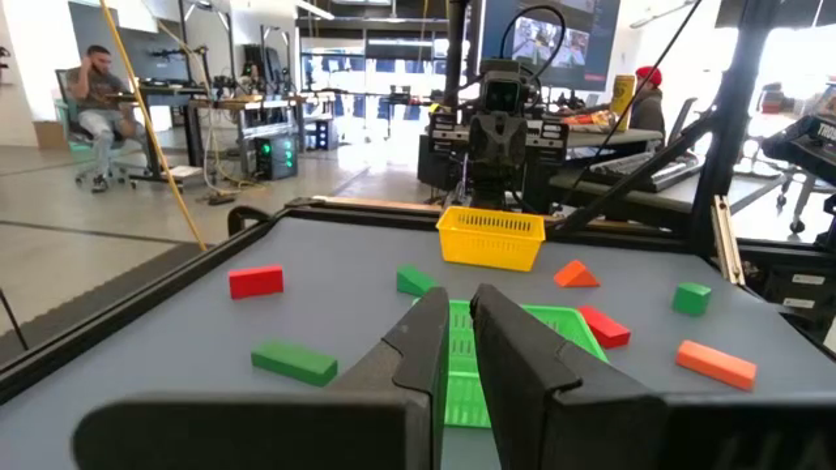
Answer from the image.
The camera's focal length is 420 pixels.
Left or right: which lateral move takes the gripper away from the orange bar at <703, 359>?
left
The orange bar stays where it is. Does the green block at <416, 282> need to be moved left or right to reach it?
right
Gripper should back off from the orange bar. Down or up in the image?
up
